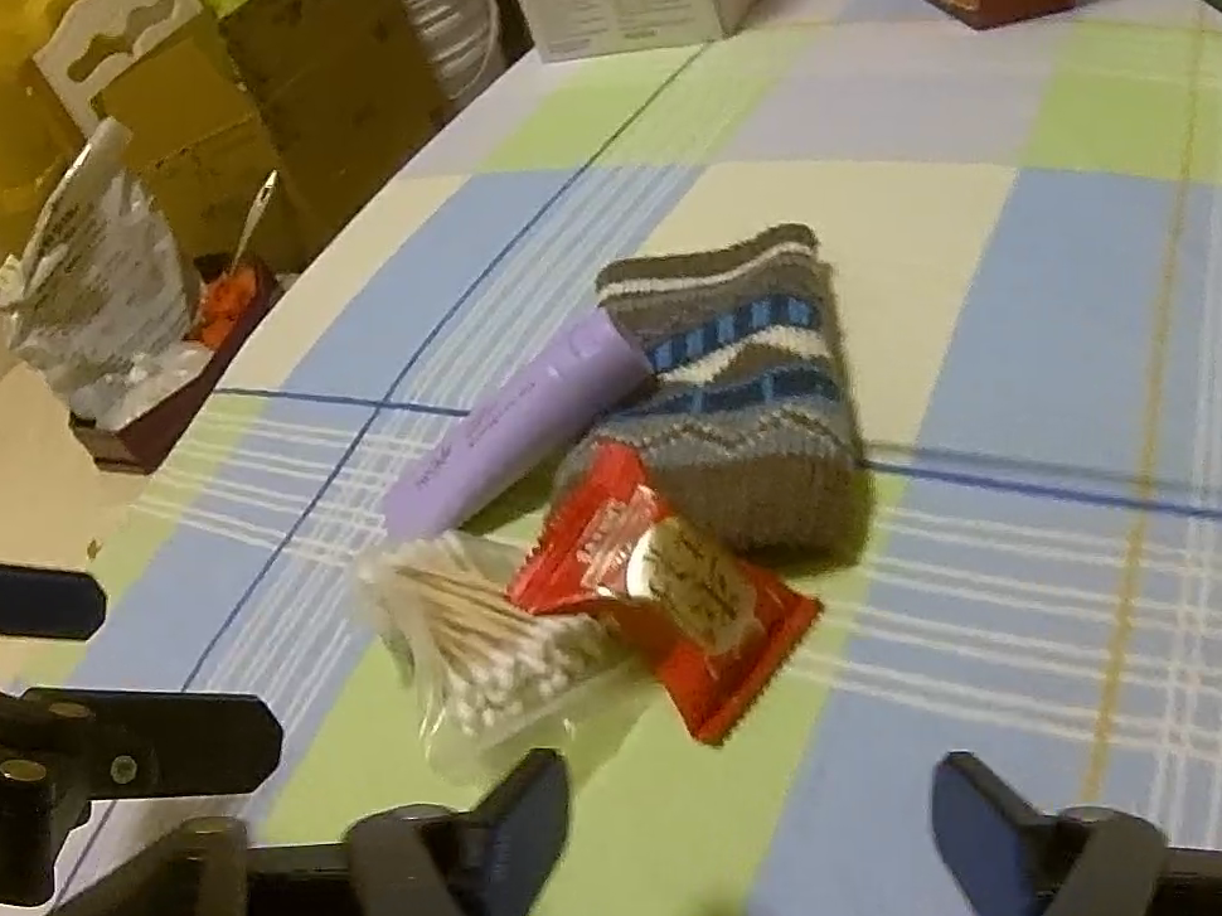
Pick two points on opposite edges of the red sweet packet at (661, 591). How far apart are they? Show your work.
Actual span ≈ 7.0 cm
Opposite edges: (554, 512), (772, 673)
Span in pixels = √((772 − 554)² + (673 − 512)²) = 271 px
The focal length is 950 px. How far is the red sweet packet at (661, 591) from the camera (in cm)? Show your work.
Distance = focal length × actual span / span in pixels = 950 × 7.0 / 271 = 24.5 cm
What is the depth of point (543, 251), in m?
0.40
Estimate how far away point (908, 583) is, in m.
0.25
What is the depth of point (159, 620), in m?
0.32
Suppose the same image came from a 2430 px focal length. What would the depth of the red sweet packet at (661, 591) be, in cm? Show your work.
Distance = focal length × actual span / span in pixels = 2430 × 7.0 / 271 = 62.8 cm
